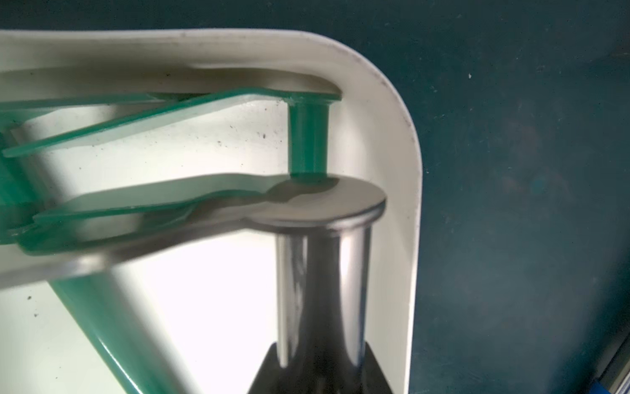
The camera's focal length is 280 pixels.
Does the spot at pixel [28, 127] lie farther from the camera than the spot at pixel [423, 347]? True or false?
False
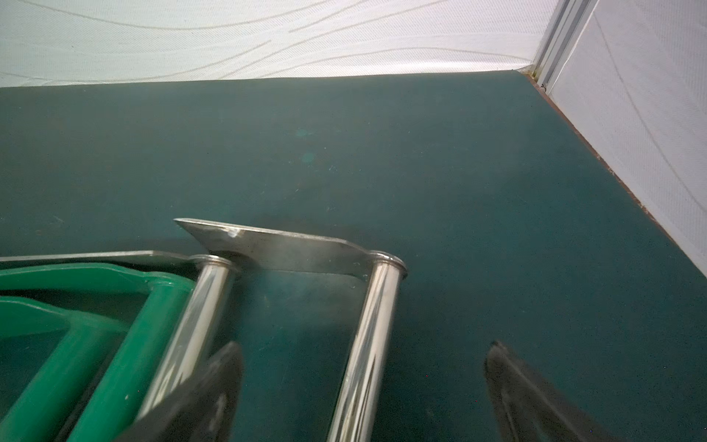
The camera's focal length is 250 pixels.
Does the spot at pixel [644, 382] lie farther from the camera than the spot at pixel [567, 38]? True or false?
False
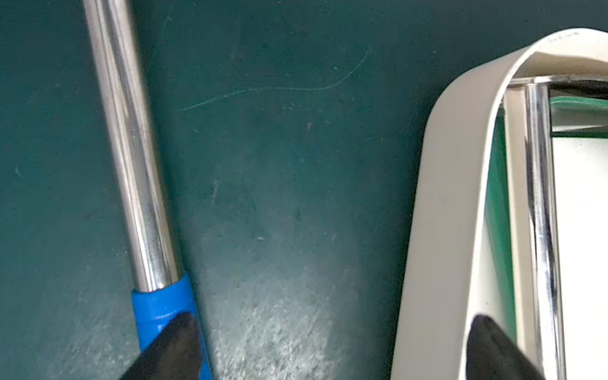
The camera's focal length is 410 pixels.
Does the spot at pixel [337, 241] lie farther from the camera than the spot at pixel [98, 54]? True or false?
True
